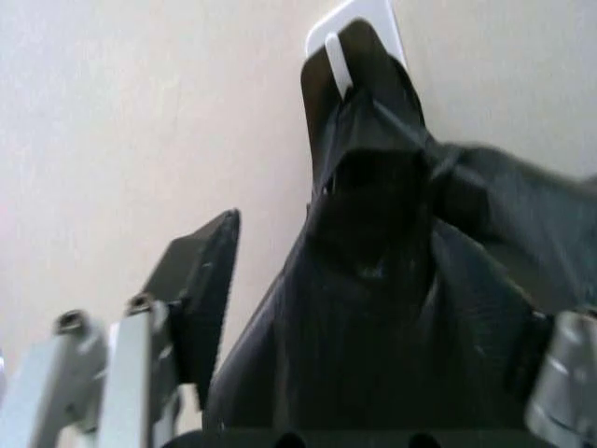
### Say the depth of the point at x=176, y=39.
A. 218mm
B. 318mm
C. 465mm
A

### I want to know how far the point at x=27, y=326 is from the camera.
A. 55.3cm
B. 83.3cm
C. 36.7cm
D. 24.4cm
C

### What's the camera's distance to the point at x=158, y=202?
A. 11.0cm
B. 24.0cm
B

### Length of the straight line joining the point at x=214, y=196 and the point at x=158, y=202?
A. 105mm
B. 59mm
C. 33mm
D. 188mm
B

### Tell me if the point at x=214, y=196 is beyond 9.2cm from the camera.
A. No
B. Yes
B

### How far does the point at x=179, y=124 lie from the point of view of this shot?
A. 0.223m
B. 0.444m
A

